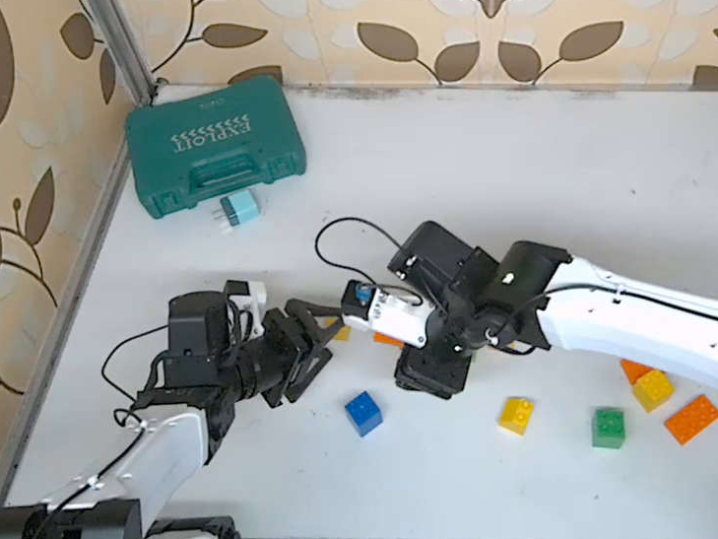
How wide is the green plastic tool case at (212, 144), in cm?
16.5
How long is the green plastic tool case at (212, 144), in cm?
24.9
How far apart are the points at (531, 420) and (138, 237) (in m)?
0.612
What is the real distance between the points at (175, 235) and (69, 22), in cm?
34.5
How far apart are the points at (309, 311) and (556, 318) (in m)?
0.346
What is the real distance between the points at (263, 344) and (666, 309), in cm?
44.9
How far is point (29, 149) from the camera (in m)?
0.964
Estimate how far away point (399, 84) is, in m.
1.240
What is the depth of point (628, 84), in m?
1.250
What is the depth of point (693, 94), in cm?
123.4
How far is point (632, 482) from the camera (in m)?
0.839
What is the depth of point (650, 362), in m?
0.543
